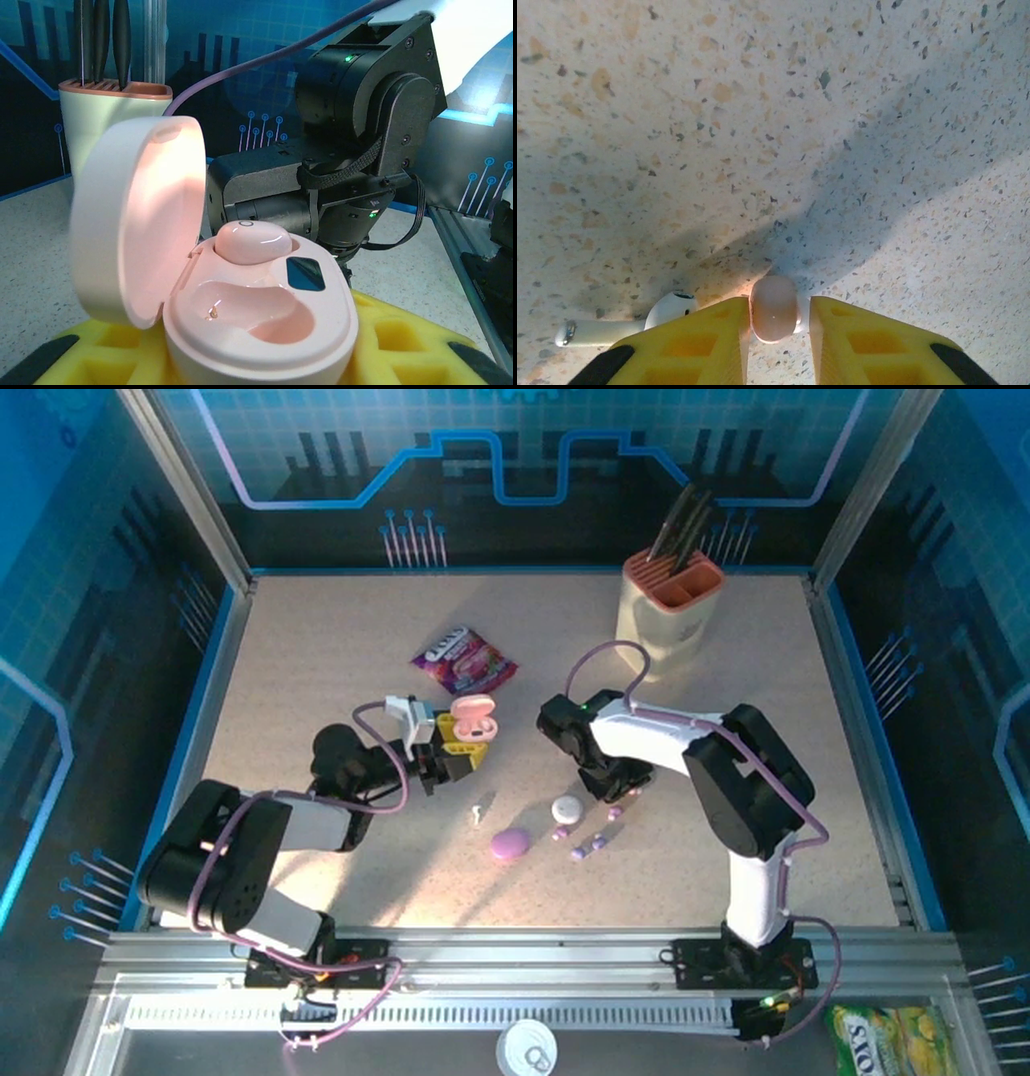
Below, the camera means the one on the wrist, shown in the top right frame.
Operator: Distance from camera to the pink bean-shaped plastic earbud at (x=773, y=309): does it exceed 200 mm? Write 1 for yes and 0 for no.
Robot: 0
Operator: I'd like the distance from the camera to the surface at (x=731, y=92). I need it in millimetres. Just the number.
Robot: 72
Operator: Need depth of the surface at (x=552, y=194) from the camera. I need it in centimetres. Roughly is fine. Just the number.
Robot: 6
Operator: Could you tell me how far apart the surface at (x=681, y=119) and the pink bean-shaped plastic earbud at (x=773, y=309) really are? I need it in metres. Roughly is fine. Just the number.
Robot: 0.06
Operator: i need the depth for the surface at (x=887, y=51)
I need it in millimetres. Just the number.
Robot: 85
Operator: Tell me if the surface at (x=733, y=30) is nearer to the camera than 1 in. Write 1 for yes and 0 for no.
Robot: 0
